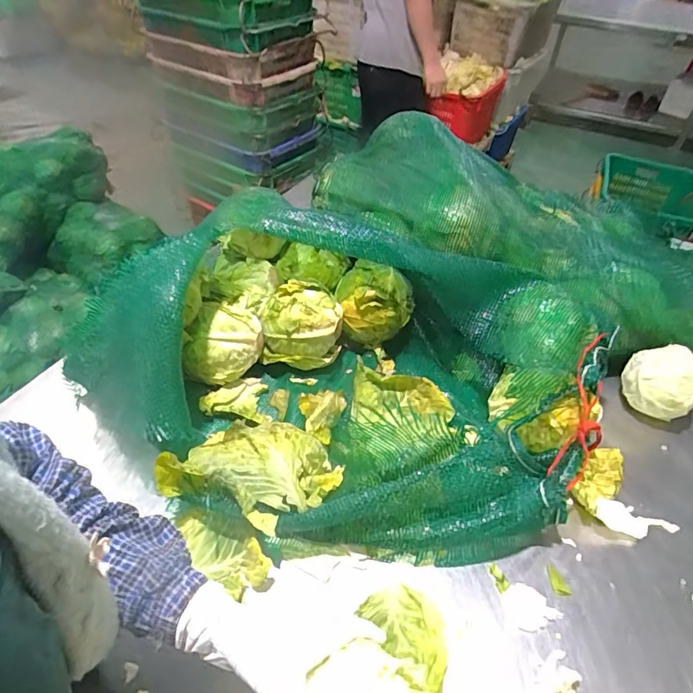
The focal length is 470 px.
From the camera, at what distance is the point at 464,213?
0.734 metres

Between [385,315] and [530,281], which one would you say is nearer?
[530,281]

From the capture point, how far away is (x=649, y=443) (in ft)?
2.328

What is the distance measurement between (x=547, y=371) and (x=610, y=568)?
252 mm

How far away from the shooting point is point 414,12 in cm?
167.9

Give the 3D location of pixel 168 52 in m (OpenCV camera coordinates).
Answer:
(-0.723, -1.193, 1.902)

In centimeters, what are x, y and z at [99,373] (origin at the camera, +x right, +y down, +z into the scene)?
(-33.9, 3.8, 64.3)

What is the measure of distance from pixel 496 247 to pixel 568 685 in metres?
0.568

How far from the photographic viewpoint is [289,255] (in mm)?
821

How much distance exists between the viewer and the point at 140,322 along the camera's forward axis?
1.977 feet

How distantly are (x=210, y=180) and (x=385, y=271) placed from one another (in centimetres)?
173.5

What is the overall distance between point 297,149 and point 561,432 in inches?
64.89

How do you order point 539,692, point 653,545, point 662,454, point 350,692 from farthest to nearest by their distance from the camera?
point 662,454 > point 653,545 > point 539,692 > point 350,692

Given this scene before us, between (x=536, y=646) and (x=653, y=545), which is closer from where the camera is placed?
(x=536, y=646)

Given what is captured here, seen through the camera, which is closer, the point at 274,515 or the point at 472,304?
the point at 274,515

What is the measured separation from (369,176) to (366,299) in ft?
0.878

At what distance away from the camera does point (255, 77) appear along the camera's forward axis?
162.9 centimetres

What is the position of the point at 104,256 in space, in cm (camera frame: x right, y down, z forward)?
(-90.2, -33.4, 174.6)

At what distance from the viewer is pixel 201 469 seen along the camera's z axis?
0.558 meters

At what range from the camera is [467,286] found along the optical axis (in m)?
0.716

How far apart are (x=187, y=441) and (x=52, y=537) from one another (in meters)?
0.359

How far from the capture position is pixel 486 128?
7.753ft

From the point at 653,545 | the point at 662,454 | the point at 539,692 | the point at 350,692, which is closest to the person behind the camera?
the point at 350,692
